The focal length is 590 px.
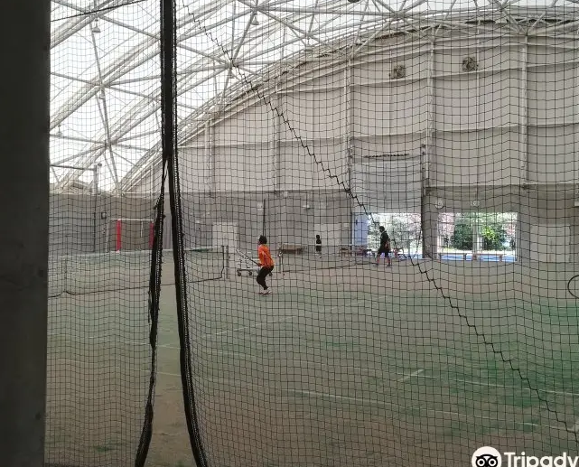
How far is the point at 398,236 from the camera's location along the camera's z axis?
25744mm

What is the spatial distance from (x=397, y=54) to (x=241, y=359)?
18.7 metres

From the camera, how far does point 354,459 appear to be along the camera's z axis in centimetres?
415

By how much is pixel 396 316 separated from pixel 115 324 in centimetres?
501

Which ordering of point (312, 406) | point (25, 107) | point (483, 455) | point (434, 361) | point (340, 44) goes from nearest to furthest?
point (25, 107)
point (483, 455)
point (312, 406)
point (434, 361)
point (340, 44)

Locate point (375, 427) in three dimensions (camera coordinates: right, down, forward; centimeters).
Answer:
(69, 157, 480)

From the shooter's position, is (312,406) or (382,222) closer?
(312,406)

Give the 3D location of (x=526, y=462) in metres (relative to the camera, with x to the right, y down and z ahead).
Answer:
(1.65, 1.60, 4.13)

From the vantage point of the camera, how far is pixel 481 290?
14.9 meters

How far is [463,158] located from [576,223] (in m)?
4.99

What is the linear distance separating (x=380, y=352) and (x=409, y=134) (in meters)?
19.1

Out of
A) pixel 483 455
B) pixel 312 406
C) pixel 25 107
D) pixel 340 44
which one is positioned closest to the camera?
pixel 25 107

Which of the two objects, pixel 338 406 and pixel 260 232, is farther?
pixel 260 232

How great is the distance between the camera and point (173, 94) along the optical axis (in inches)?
139

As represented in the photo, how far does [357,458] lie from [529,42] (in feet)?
75.7

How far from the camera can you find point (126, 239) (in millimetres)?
26155

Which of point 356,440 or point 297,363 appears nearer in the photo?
point 356,440

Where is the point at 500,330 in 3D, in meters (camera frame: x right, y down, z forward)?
(3.42, 1.56, 9.54)

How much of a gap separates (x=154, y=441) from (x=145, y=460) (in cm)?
42

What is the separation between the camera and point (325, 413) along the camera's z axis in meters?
5.20

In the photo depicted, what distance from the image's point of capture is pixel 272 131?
27151 millimetres

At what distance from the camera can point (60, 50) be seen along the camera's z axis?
69.2ft

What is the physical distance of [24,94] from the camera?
254cm
